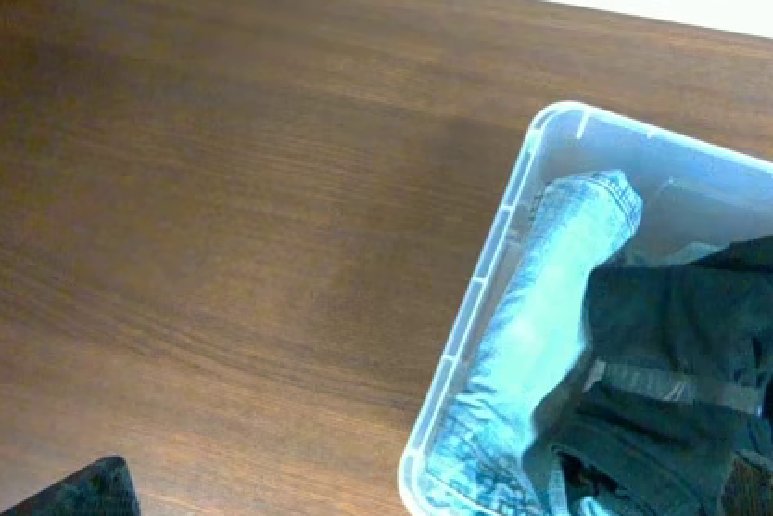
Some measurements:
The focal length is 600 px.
(1) How far in the gripper's pointing direction does the pale denim at (495, 476) lie beyond the fingertips (mm)?
Solution: around 182mm
(2) my fingertips and the container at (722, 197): how far apart (mm)?
Solution: around 382mm
(3) Where does the black garment at (688, 322) sit laterally compared with the fingertips (mm)?
Solution: right by 143mm
(4) Give the depth of the black garment at (688, 322) relative to the camera. [mm]
Solution: around 339mm
(5) What side-to-side motion aligns the claw with the pale denim at (495, 476) (mm)?
Solution: right by 34mm
